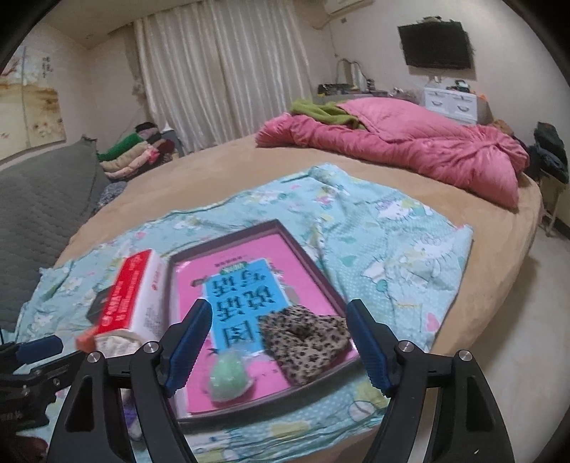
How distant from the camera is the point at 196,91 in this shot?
6.938 ft

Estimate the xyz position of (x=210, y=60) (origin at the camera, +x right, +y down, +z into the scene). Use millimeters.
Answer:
(-885, -2307, 1941)

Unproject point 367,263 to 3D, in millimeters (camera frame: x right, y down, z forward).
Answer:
(130, 30, 314)

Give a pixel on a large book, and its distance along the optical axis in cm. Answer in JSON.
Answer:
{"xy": [231, 281], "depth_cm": 34.6}

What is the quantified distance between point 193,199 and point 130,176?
139.8cm

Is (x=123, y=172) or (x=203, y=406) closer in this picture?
(x=203, y=406)

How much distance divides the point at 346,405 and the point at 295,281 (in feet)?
0.63

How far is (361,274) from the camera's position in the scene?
0.30m

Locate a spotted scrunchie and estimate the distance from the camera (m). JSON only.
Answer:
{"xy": [306, 342], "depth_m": 0.218}

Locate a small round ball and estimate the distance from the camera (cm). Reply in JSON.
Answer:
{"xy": [227, 378], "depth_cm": 17.4}

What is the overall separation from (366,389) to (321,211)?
356mm

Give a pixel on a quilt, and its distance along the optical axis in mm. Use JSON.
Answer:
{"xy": [402, 142], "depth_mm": 572}

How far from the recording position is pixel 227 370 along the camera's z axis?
180 mm

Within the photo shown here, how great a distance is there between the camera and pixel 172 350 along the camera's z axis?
0.07m

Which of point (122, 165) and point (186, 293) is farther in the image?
point (122, 165)

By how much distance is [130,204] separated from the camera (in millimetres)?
868

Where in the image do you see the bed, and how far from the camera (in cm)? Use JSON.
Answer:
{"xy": [249, 167], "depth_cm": 86.3}

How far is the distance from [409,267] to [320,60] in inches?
138.50

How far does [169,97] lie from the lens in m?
2.01

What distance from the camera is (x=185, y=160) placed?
1426 mm

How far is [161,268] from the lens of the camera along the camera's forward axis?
0.34 meters

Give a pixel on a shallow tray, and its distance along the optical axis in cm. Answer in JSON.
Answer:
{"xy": [310, 263], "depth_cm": 31.9}

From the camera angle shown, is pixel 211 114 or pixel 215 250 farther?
pixel 211 114
